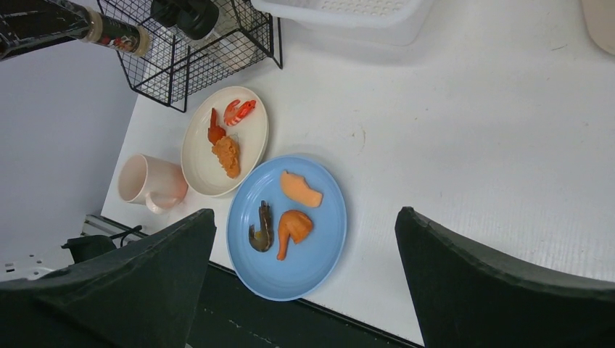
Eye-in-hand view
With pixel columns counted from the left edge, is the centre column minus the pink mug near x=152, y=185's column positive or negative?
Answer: Positive
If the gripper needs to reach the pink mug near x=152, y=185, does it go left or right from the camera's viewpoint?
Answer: Left
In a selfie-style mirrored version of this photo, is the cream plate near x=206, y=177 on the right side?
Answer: Yes
